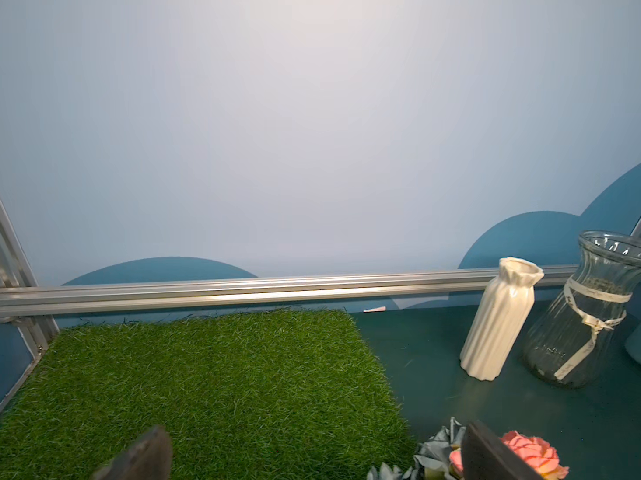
Input: What is the longest measurement of the white ribbed vase at (x=505, y=305) in millimetres? Reply in plain English.
Output: That's around 177 mm.
